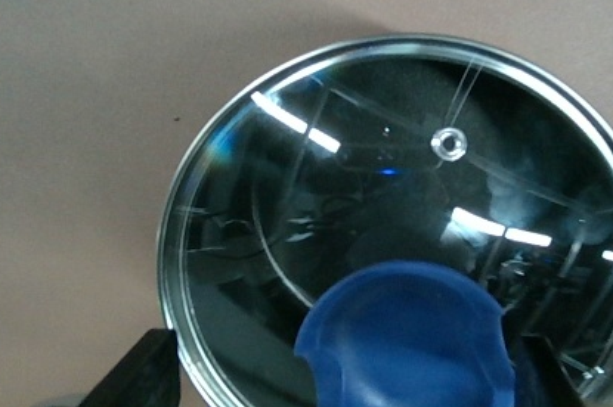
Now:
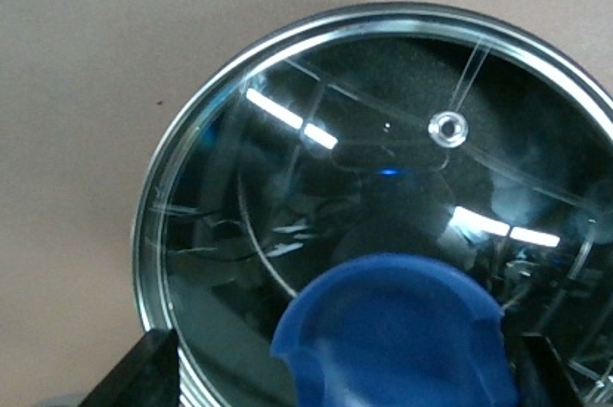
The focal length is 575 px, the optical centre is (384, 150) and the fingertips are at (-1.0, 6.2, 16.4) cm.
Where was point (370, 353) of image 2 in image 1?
[385, 352]
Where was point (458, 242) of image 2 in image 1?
[457, 244]
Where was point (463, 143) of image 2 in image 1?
[463, 156]
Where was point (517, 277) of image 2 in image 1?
[512, 277]
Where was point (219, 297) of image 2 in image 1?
[227, 293]
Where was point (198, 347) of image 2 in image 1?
[214, 346]
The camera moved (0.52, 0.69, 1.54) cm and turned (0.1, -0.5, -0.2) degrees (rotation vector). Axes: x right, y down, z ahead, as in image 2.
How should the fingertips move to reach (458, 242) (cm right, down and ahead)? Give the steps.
In image 1: (457, 244)
Lens distortion: small
Corrected for the turn = (457, 244) rotated by (-0.1, 0.5, 0.2) degrees = (462, 245)
Shift in x = 462 - 458 = 4 px, too small to triangulate
Estimated depth ≈ 22.8 cm
Right of the camera = (x - centre x) × depth / focal length = (458 - 384) × 22.8 / 575 = 2.9 cm
Down from the camera = (y - centre y) × depth / focal length = (242 - 150) × 22.8 / 575 = 3.6 cm
From the fingertips = (right, down, depth) - fingertips = (2.9, 3.6, 22.8) - (-1.0, 6.2, 16.4) = (3.9, -2.6, 6.4) cm
Would closing now pinch that exact spot? no
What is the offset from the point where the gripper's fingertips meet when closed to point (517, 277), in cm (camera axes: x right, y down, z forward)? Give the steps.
In image 1: (512, 277)
Lens distortion: small
Corrected for the turn = (512, 277) rotated by (-0.1, 0.5, 0.2) degrees = (517, 279)
Shift in y = 279 - 277 = 2 px, too small to triangulate
Estimated depth ≈ 22.5 cm
Right of the camera = (x - centre x) × depth / focal length = (517 - 384) × 22.5 / 575 = 5.2 cm
Down from the camera = (y - centre y) × depth / focal length = (277 - 150) × 22.5 / 575 = 5.0 cm
From the fingertips = (right, down, depth) - fingertips = (5.2, 5.0, 22.5) - (-1.0, 6.2, 16.4) = (6.2, -1.2, 6.1) cm
Would closing now pinch that exact spot? no
